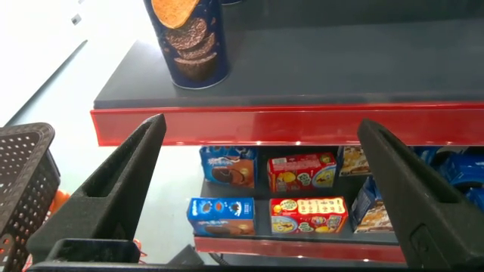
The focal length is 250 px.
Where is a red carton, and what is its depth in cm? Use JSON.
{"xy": [316, 214], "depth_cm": 47.9}
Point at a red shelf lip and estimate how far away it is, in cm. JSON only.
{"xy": [437, 123], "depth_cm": 22.1}
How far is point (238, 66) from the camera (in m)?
0.267
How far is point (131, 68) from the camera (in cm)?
28.8
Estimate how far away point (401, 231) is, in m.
0.091
